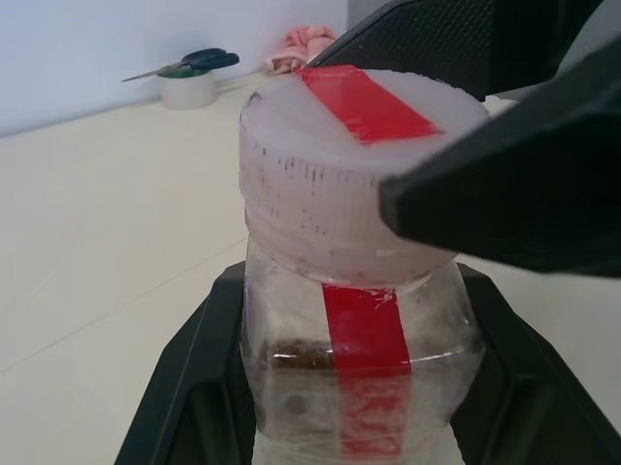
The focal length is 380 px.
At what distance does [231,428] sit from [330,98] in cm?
5.6

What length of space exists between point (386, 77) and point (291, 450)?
0.231 feet

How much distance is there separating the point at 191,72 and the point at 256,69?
0.174 meters

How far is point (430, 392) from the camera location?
0.201 feet

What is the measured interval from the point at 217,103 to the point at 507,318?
58.3 cm

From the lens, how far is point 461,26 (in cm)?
7.7

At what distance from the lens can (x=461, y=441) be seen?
0.222 ft

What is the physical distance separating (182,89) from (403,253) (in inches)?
22.01

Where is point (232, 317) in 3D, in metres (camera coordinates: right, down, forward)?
(-0.014, 0.015, 0.067)

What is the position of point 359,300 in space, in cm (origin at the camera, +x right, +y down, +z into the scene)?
(0.8, 1.1, 6.0)

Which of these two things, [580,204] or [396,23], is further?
[396,23]

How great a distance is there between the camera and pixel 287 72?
0.682 meters

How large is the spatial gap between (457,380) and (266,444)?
0.121ft

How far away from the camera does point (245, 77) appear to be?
26.46 inches

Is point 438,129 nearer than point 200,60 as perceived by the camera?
Yes

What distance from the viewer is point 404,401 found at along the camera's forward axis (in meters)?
0.061

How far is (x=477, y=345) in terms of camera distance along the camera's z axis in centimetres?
6.2

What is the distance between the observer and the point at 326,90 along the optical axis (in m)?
0.064

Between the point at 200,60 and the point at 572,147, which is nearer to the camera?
the point at 572,147

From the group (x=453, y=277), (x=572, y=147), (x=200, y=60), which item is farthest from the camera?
(x=200, y=60)

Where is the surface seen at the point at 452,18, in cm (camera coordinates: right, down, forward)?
(2.9, -4.4, 7.6)

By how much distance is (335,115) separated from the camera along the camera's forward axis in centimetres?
6.0

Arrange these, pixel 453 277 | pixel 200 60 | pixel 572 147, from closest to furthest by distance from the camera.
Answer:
pixel 572 147 < pixel 453 277 < pixel 200 60
